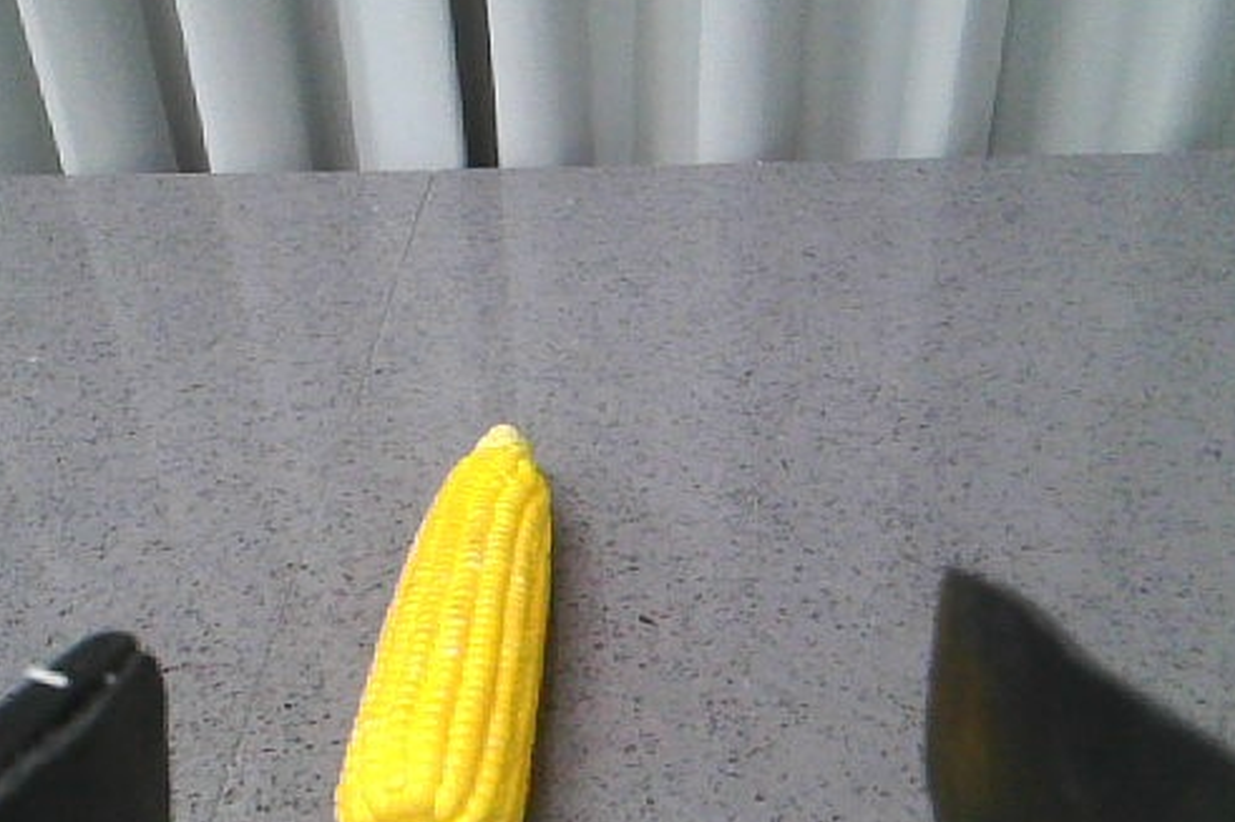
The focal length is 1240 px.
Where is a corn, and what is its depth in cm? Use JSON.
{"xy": [441, 747], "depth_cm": 31.2}
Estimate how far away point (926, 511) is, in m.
0.447
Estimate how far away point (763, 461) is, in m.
0.477
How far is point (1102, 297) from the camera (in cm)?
56.3
